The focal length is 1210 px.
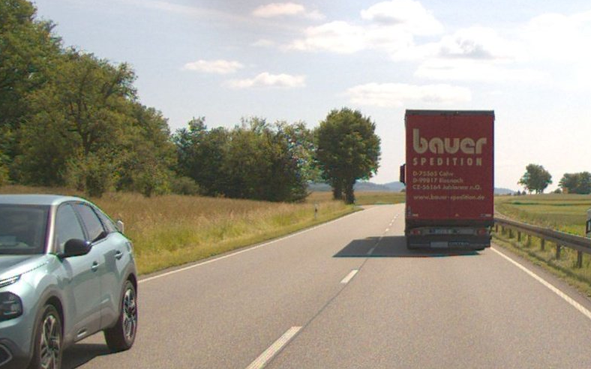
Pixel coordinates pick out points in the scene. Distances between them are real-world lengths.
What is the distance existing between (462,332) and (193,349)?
128 inches

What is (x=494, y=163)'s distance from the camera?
33594 mm

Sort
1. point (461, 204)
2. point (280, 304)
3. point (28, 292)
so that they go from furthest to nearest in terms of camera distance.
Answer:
point (461, 204)
point (280, 304)
point (28, 292)

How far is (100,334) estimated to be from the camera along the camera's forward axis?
11.5m

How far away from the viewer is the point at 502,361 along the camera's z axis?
11.4 metres

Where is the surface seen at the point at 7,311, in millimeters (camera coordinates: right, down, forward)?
(-2444, 1044, 10863)

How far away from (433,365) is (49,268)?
3.57m

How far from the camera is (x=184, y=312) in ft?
55.9

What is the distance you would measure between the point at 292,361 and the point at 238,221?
155ft

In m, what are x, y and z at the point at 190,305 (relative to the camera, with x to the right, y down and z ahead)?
(-1.52, 1.69, 18.11)

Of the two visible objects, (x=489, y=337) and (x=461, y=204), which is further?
(x=461, y=204)

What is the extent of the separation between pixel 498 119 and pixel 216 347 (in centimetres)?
2157

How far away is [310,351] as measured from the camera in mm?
12396

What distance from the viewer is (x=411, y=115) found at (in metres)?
33.7

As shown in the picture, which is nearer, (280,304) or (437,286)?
(280,304)

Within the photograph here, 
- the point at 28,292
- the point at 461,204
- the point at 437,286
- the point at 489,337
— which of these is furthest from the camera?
the point at 461,204

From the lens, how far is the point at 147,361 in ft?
38.8

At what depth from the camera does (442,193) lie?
3364cm

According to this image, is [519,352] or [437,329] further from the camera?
[437,329]

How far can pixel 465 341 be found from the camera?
13.2 meters

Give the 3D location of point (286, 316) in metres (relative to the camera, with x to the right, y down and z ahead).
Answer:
(-0.12, 1.67, 16.25)

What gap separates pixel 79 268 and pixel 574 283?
41.7ft

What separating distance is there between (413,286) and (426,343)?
8413mm
